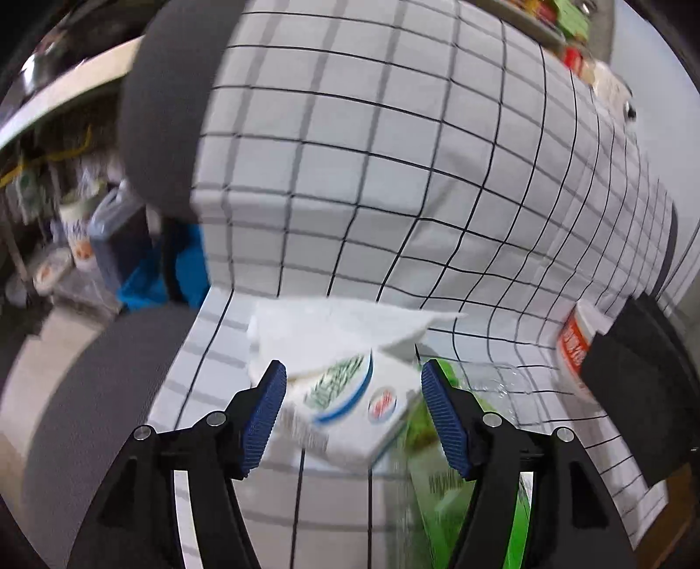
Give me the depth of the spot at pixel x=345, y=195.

Close to 7.1 inches.

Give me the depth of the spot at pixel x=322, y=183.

Close to 6.9 inches.

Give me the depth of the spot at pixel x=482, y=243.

Close to 8.4 inches.

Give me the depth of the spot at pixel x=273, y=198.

Close to 6.8 inches.

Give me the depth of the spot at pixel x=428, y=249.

Close to 8.5 inches.

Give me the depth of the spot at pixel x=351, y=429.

Close to 5.2 inches.

